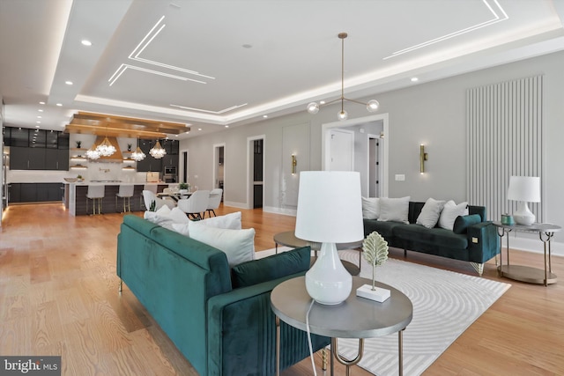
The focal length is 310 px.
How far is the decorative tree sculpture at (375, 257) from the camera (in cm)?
142.1
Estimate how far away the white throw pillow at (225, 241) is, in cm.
174.8
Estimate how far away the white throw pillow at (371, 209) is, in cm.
486.7
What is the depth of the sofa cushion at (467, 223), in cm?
377.5
